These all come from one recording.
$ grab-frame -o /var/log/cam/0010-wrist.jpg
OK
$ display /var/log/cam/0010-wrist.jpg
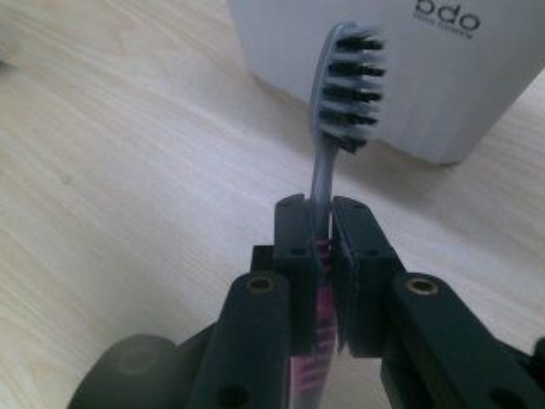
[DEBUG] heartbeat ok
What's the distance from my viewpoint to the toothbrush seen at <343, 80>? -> 8.9 cm.
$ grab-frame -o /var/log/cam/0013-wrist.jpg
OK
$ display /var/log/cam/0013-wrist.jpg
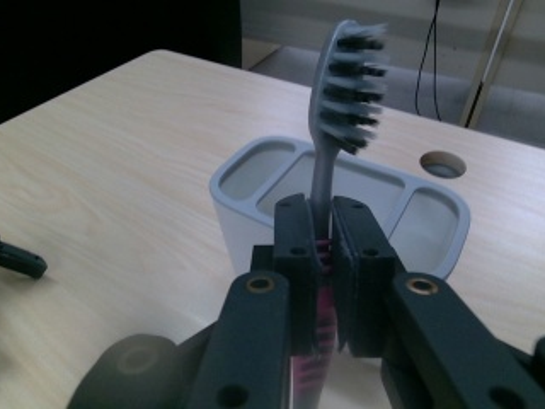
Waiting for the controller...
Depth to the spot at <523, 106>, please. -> 168.3 cm.
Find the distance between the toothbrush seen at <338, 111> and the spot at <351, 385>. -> 22.0 cm.
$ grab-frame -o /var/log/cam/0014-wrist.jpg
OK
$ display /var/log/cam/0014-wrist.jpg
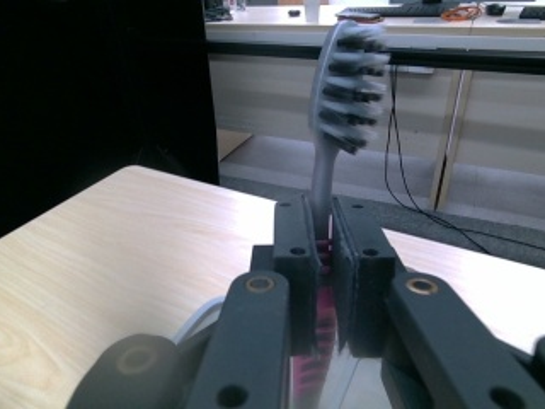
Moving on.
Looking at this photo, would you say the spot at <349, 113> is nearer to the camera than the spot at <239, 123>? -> Yes.
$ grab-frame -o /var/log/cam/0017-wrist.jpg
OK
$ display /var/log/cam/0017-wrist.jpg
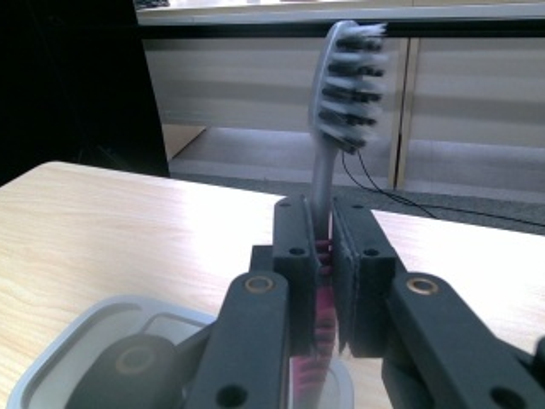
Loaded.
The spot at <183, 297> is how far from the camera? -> 36.2 cm.
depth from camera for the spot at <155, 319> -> 20.4 cm.
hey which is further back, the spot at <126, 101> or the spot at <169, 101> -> The spot at <169, 101>.
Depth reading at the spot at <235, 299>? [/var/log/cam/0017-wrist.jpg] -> 6.7 cm.
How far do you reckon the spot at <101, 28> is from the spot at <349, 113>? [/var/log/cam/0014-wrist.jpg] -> 141.5 cm.
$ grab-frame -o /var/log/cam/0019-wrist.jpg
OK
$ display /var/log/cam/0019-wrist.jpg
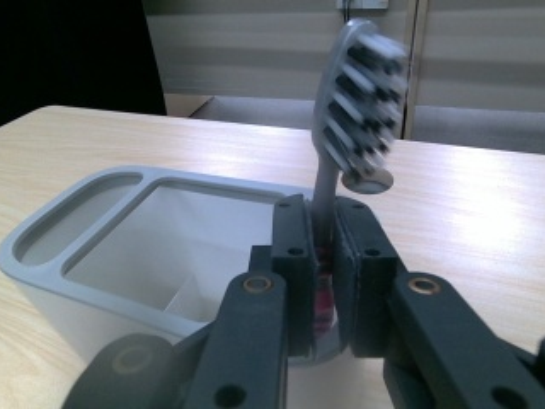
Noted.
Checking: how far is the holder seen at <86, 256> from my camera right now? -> 15.4 cm.
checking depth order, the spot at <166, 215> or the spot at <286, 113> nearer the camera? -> The spot at <166, 215>.
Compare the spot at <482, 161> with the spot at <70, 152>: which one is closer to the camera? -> The spot at <482, 161>.
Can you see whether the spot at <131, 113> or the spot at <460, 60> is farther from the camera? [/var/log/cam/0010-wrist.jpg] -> The spot at <131, 113>.
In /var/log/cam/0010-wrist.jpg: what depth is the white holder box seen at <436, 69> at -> 13.1 cm.
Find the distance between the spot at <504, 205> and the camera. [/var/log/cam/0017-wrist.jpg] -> 153.7 cm.
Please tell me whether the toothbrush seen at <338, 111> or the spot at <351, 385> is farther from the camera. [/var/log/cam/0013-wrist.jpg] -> The spot at <351, 385>.
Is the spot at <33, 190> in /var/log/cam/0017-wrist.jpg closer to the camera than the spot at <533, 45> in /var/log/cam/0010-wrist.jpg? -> No.
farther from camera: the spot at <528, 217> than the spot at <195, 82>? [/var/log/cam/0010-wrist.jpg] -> No.
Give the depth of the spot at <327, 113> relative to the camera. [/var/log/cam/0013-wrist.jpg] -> 9.2 cm.
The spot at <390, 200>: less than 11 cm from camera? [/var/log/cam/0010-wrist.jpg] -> No.
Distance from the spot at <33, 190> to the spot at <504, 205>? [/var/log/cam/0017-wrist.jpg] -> 166.5 cm.
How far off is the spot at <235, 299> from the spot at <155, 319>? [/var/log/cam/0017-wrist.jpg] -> 15.6 cm.
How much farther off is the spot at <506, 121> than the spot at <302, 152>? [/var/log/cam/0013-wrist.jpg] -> 136.5 cm.
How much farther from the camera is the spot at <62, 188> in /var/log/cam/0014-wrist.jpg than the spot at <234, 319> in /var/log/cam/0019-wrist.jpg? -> 119.2 cm.
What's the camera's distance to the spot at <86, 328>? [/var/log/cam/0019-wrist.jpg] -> 14.7 cm.
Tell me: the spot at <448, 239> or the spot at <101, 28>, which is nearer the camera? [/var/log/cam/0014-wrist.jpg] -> The spot at <101, 28>.
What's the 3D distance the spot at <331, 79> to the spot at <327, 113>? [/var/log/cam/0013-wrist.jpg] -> 0.8 cm.
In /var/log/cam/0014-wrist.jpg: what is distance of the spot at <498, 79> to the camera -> 127.8 cm.
